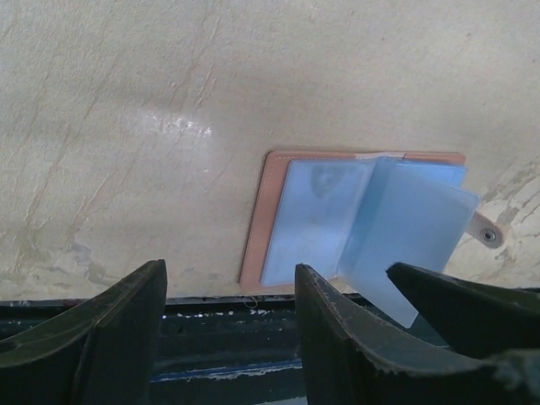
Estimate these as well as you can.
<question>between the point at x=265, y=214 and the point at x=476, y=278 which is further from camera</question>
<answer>the point at x=476, y=278</answer>
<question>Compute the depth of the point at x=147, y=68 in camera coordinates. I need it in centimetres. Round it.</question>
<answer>18 centimeters</answer>
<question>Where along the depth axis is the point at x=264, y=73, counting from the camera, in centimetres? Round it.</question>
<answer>20 centimeters</answer>
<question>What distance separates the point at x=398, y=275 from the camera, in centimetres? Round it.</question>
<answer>24 centimeters</answer>
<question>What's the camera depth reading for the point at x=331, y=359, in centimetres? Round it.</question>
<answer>9 centimeters</answer>
